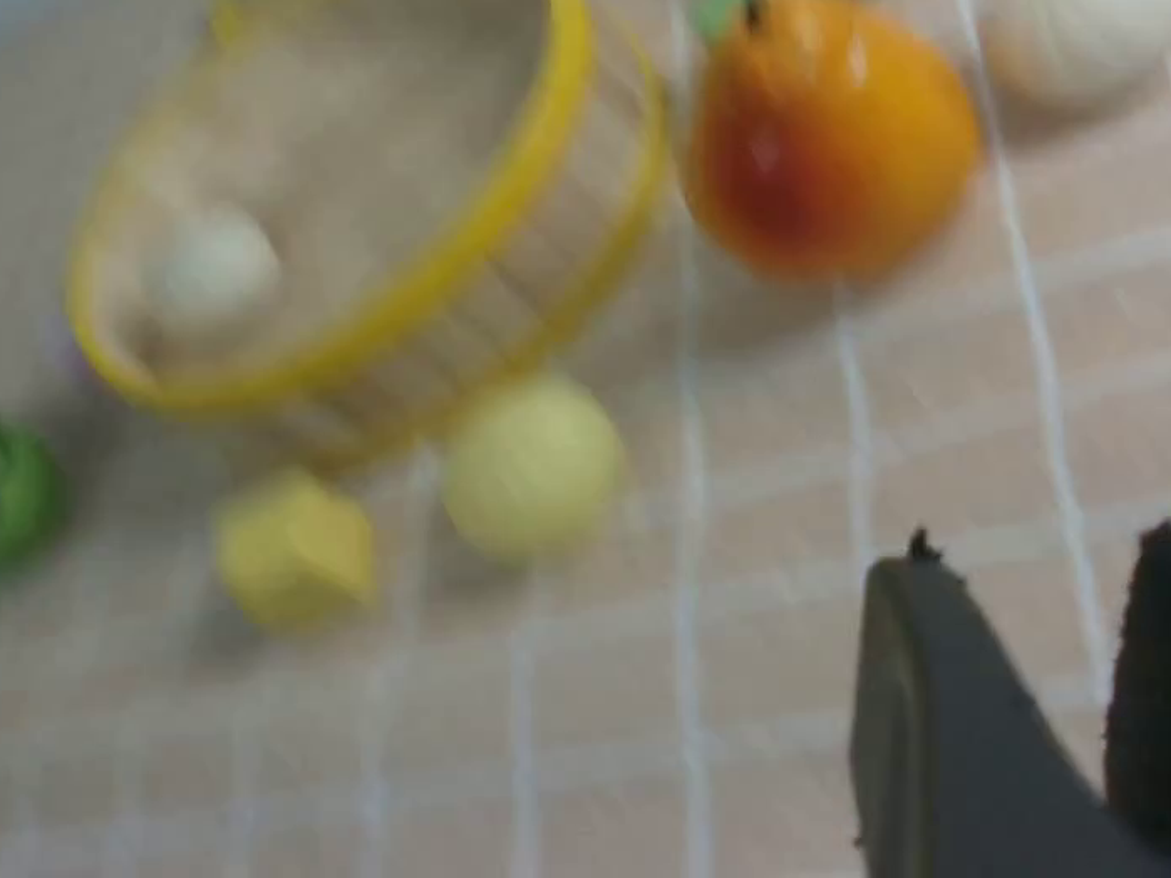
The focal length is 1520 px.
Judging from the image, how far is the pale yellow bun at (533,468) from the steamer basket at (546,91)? 4.5 inches
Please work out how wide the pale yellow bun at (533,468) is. 2.1 inches
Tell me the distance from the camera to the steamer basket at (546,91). 17.6 inches
